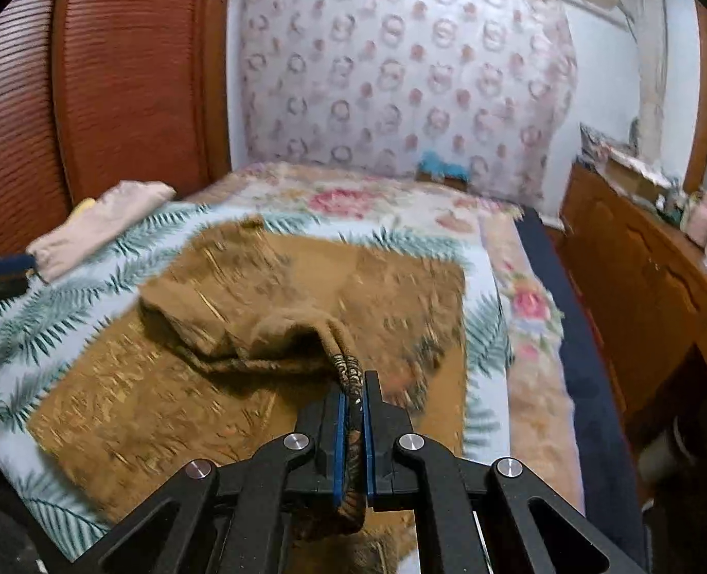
Operator: From the camera, how far is the spot at x=269, y=136? No need to be exact. Reply in plain English.
Robot: Measured from the camera, the spot at x=269, y=136 is 210 cm away.
Operator: what's the real distance the spot at x=330, y=471 to the spot at x=269, y=136
No need to be exact. Reply in plain English.
Robot: The 3D distance between the spot at x=330, y=471 and the spot at x=269, y=136 comes to 241 cm.
Operator: is the spot at x=272, y=252 behind the spot at x=117, y=251 depth-wise
Reply YES or NO.
Robot: NO
Operator: Quick one: depth of the spot at x=134, y=78? No need to be exact. Reply in plain English.
Robot: The estimated depth of the spot at x=134, y=78 from the camera is 74 cm.
Operator: Please estimate how far the spot at x=590, y=101 lies from the spot at x=272, y=252. No need to be exact. Reply in plain English.
Robot: The spot at x=272, y=252 lies at a distance from the spot at x=590, y=101 of about 234 cm.
Operator: quick q: the spot at x=590, y=101 farther from cam than the spot at x=87, y=189? Reply YES or NO.
Robot: YES
